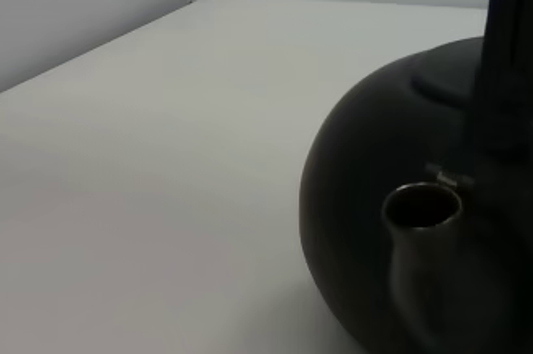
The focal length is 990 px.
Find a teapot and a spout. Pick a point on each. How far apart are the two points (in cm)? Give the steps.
Teapot: at (493, 182), depth ≈ 24.6 cm
Spout: at (449, 286), depth ≈ 22.8 cm
Offset across the image ≈ 2.8 cm
Depth offset = 24.6 - 22.8 = 1.8 cm
Distance = √(offset across the image² + depth offset²) = √(2.8² + 1.8²) = 3.3 cm
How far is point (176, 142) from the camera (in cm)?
49.9
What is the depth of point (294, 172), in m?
0.451
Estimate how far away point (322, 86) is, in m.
0.567
